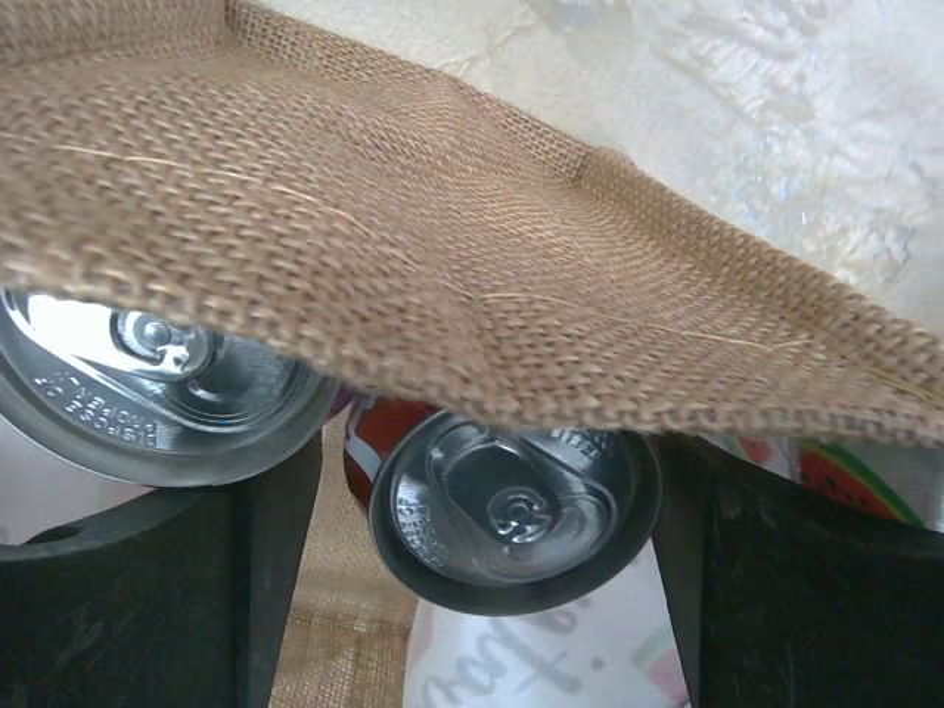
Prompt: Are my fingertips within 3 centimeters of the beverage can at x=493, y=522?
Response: nope

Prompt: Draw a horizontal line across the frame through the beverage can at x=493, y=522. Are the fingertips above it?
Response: yep

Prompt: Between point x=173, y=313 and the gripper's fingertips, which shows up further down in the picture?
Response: the gripper's fingertips

